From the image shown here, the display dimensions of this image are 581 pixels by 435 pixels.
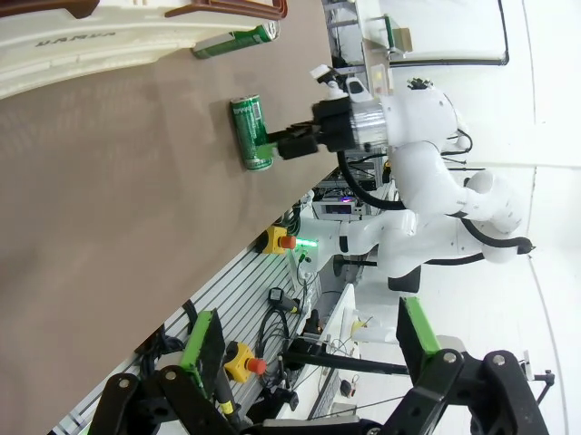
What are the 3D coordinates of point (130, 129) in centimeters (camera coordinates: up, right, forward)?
(11.8, -20.3, 37.0)

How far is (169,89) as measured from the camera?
42.2 cm

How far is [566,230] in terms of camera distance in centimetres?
325.3

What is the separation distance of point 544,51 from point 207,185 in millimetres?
4159

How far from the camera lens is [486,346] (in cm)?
250.0

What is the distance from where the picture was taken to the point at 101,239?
340mm

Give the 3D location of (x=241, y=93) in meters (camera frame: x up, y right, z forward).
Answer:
(0.243, -0.093, 0.583)

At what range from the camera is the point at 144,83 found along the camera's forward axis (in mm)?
381

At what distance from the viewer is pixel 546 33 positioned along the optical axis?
2.473 metres

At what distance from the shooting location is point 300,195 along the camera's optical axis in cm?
83.3

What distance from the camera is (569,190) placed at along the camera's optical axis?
10.062 ft

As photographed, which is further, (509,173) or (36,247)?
(509,173)

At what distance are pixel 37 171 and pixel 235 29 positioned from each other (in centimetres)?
25.1

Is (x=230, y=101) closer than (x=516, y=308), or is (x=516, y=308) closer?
(x=230, y=101)

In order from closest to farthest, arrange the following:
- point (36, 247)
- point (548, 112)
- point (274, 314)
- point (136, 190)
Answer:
1. point (36, 247)
2. point (136, 190)
3. point (274, 314)
4. point (548, 112)

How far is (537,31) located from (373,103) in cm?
390.8

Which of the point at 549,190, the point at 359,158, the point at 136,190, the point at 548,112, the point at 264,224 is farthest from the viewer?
the point at 549,190

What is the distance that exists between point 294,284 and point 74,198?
0.873m

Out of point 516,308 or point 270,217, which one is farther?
point 516,308

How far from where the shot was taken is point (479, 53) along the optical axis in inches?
118.99

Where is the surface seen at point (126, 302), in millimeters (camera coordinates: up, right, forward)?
(-101, -208, 373)

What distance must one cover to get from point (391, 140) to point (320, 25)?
64.4cm

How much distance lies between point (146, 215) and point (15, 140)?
0.661 ft
